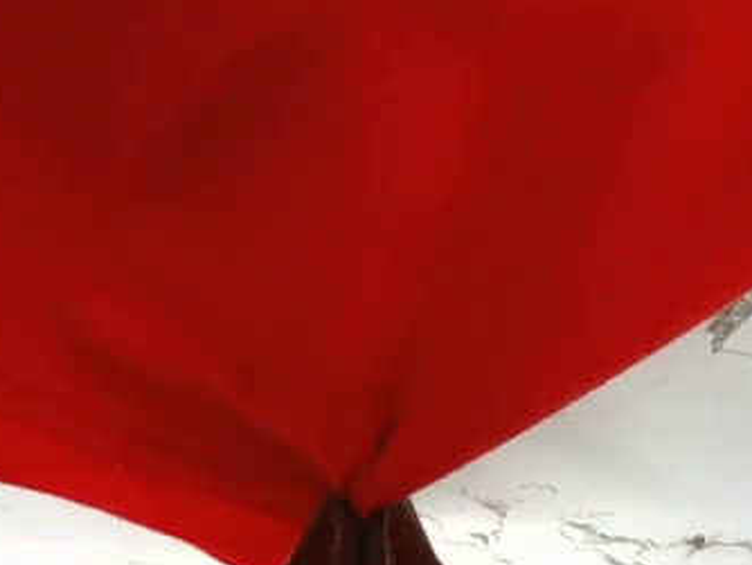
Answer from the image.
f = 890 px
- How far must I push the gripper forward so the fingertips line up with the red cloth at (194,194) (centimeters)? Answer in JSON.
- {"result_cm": 1.2}
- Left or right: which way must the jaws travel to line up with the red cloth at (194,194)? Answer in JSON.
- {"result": "left"}
